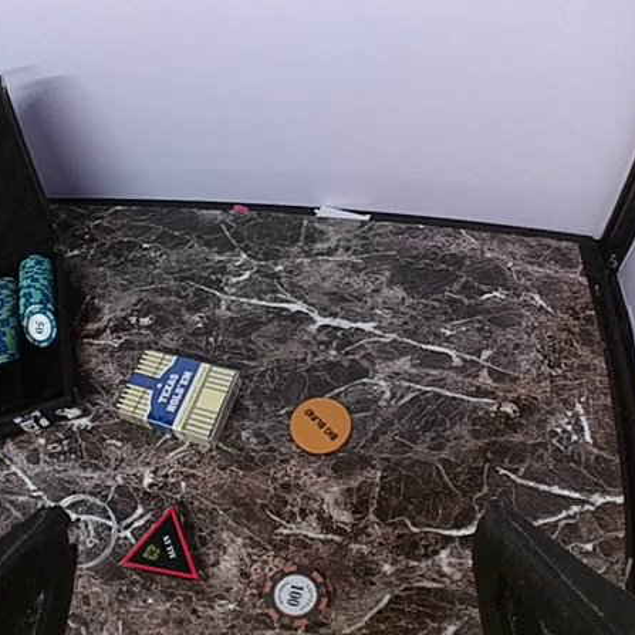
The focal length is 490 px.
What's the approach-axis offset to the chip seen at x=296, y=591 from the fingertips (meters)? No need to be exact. about 0.10 meters
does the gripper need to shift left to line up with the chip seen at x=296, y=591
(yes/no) no
